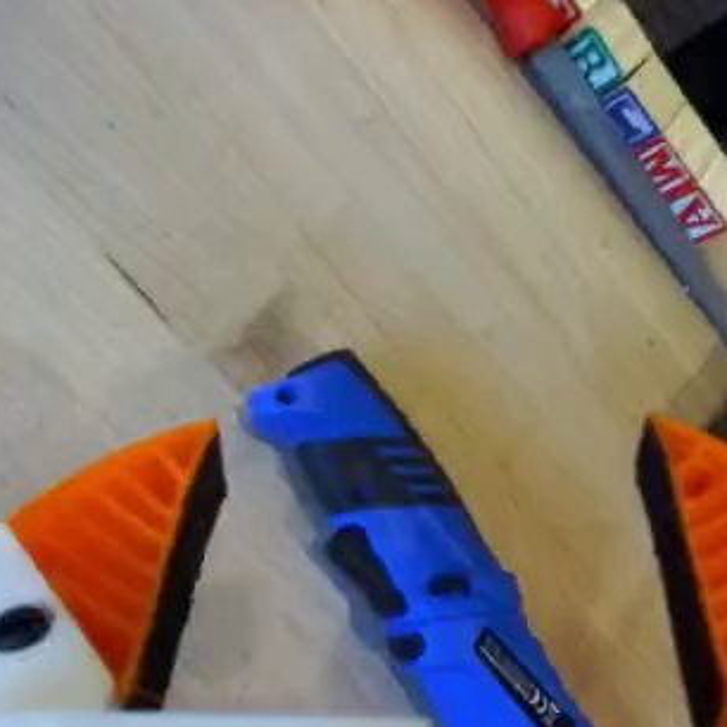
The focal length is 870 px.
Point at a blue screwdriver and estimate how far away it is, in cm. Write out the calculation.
Pixel: (409, 585)
Opposite edges: (382, 645), (499, 568)
Size in pixels = √((499 - 382)² + (645 - 568)²) = 140 px
Real size ≈ 4.8 cm
Distance = focal length · real size / size in pixels = 870 · 4.8 / 140 = 29.8 cm
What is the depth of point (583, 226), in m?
0.41
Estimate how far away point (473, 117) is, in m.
0.39
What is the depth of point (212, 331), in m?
0.30
